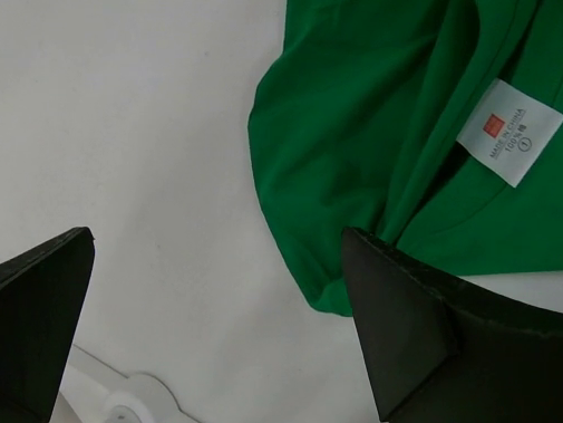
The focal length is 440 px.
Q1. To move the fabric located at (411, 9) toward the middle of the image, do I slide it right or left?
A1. left

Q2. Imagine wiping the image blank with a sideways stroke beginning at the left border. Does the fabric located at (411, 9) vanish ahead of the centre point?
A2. no

